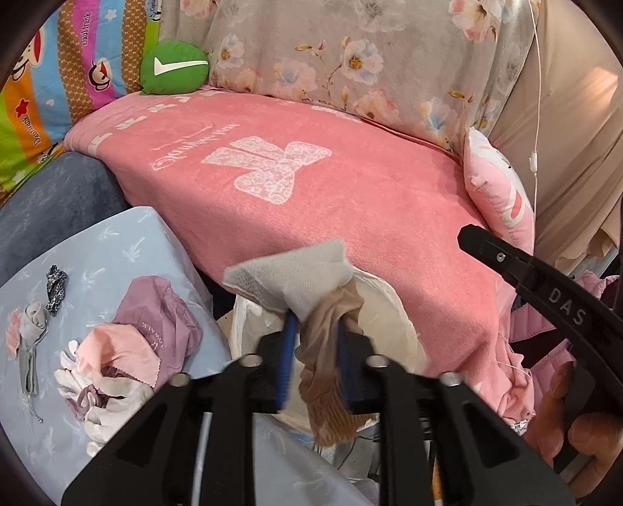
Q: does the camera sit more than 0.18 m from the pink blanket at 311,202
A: yes
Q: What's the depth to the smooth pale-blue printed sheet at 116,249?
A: 0.301 m
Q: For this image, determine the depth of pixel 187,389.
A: 0.062 m
